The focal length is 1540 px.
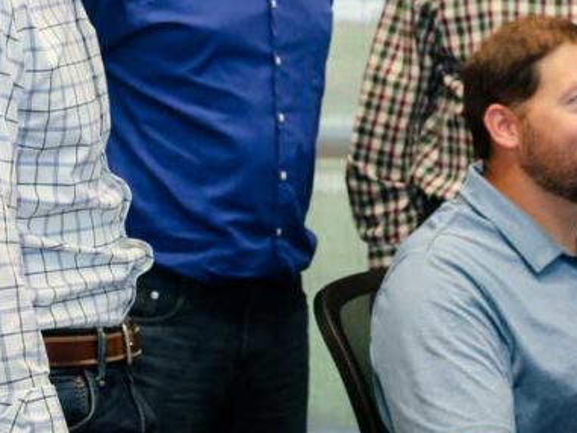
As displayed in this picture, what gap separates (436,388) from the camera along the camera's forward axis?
178 cm

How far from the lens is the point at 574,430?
6.22 feet

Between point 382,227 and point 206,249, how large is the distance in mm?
459

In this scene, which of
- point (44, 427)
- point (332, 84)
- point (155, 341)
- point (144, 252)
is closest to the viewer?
point (44, 427)

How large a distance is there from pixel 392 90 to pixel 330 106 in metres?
1.60

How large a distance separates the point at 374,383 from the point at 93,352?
1.34 ft

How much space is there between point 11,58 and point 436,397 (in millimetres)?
612

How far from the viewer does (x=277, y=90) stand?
8.19 ft

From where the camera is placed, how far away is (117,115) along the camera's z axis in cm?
245

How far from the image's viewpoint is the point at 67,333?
1.66 metres

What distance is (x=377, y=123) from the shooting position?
109 inches

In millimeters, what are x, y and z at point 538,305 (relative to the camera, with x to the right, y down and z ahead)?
(316, 113, 1936)

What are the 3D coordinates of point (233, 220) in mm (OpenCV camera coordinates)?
(-84, 6, 2447)

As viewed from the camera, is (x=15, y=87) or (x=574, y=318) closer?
(x=15, y=87)

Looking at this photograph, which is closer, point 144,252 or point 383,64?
point 144,252

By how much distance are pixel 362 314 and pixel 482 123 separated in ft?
1.07

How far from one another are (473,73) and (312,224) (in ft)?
7.10

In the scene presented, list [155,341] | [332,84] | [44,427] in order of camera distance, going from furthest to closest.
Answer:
[332,84]
[155,341]
[44,427]

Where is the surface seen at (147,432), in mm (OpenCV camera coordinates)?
(-157, 244, 1782)

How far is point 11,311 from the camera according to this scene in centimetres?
148

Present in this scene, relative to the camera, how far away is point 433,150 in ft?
9.16

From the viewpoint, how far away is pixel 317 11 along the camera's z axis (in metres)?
2.59

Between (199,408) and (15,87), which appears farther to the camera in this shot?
(199,408)
